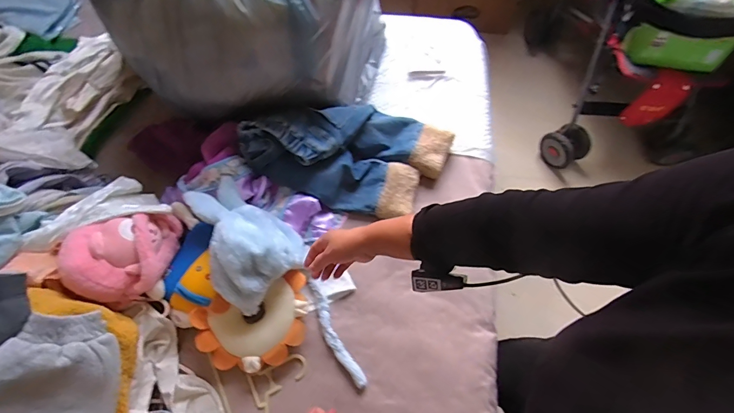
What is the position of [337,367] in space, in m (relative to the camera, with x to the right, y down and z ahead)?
(-0.058, 0.310, 0.722)

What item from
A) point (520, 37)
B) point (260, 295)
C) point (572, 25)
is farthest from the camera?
point (520, 37)

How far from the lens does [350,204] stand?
2.737ft

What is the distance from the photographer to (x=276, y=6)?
2.061 feet

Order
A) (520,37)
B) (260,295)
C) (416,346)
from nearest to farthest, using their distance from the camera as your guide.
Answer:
(260,295) < (416,346) < (520,37)

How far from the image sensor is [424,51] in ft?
3.126

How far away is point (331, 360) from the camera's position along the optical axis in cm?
72.6

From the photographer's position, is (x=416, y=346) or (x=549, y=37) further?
(x=549, y=37)

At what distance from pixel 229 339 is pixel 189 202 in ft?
0.864

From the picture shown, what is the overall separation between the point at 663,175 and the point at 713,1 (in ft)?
3.227

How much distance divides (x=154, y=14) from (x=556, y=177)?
1.316 meters

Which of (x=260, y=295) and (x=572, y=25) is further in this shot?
(x=572, y=25)

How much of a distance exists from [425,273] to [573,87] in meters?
1.267

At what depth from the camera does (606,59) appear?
1067 mm

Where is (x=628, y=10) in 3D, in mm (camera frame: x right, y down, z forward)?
(680, -510, 972)

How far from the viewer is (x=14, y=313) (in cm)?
52.9

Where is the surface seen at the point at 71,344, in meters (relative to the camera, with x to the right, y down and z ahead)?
(-0.411, 0.192, 0.520)

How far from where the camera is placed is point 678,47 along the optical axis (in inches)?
37.81

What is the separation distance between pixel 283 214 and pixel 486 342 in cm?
48.8

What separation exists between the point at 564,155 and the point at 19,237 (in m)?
1.478

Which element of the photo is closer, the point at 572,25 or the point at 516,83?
the point at 572,25

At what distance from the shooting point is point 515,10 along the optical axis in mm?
1410

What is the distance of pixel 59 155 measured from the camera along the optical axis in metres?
0.738
